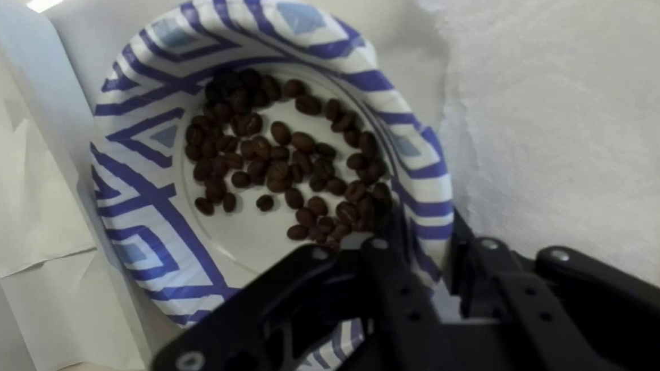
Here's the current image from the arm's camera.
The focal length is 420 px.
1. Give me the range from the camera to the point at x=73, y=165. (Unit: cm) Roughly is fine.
16
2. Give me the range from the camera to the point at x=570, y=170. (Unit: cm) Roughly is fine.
15
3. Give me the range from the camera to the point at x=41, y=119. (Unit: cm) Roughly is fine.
16
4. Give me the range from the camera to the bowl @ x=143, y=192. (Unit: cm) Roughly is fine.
19
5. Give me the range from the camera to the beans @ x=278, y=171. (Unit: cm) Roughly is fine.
18
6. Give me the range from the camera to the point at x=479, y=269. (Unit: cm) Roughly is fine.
12
